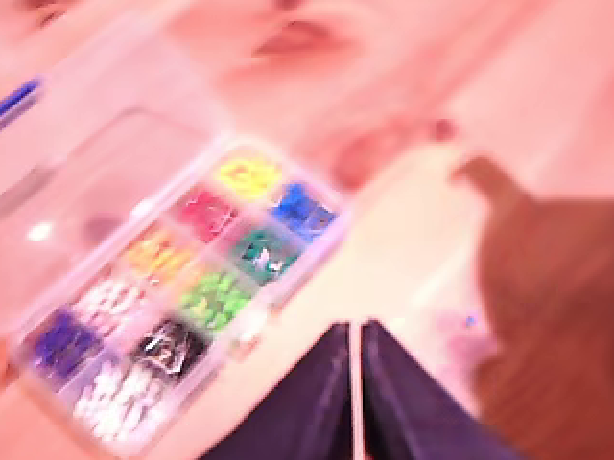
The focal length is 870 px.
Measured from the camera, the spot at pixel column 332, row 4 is 427 mm away.
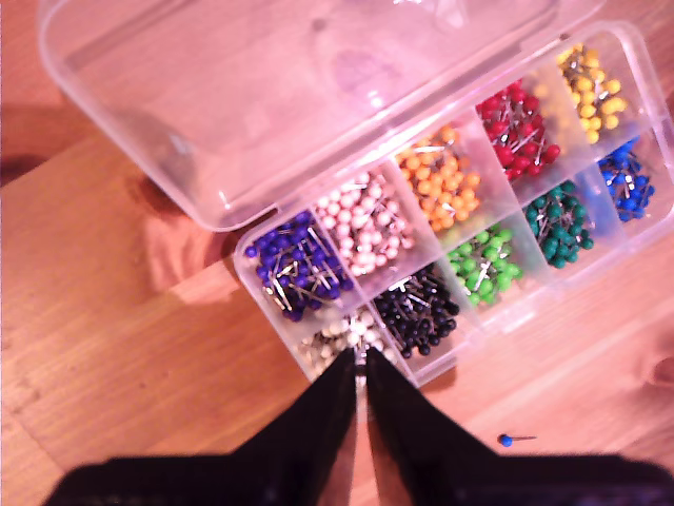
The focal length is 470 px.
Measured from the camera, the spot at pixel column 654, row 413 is 182 mm away.
